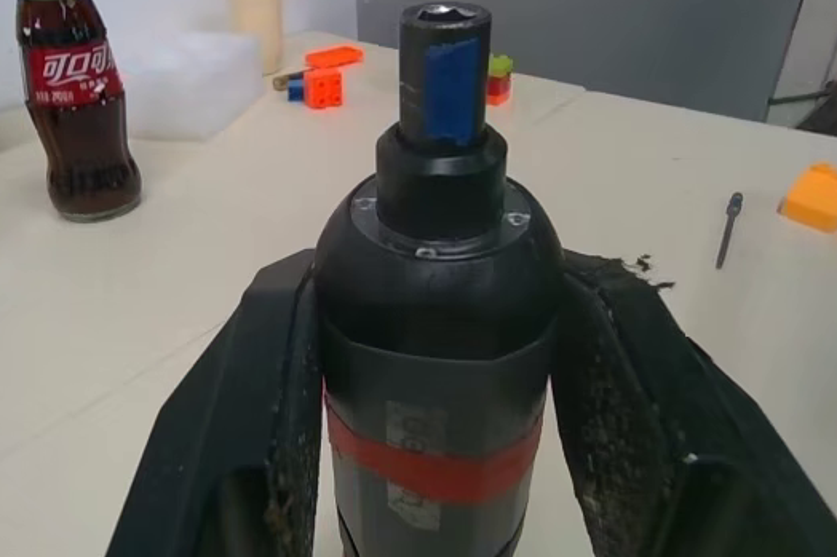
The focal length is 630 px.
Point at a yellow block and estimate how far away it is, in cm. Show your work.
Position in the image: (826, 197)
Opposite edges: (811, 226), (836, 168)
Apparent size = √((836 − 811)² + (226 − 168)²) = 63 px
True size ≈ 4.1 cm
Depth = focal length × true size ÷ apparent size = 630 × 4.1 ÷ 63 = 41.0 cm
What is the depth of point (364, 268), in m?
0.077
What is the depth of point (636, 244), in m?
0.375
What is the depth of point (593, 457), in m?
0.075
